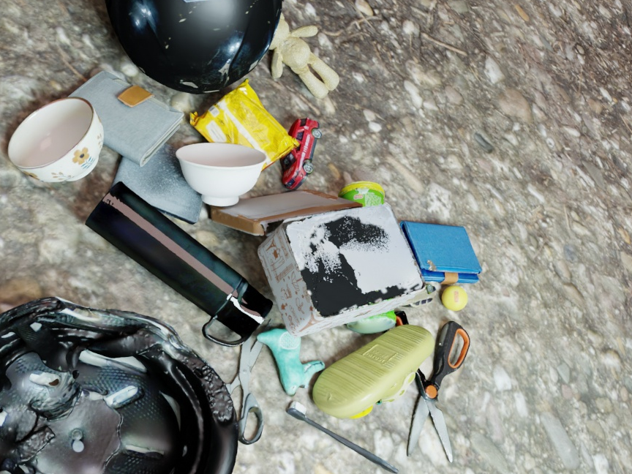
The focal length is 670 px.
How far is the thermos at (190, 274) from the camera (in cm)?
82.5
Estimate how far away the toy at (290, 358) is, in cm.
88.3
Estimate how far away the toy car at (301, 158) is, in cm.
100.9
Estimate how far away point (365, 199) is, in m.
0.946
